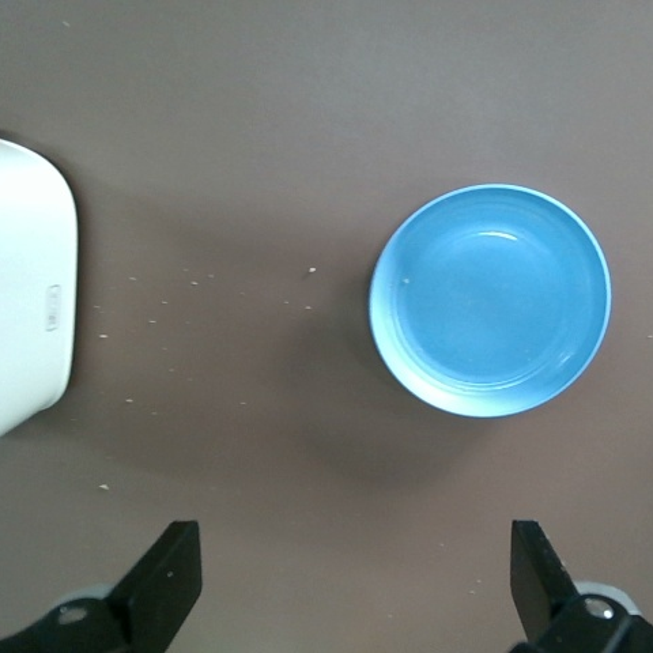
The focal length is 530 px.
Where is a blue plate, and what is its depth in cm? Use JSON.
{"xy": [490, 299], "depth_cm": 45.1}
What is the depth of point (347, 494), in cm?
51.7
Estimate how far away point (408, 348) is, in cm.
46.0
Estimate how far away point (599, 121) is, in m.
0.413
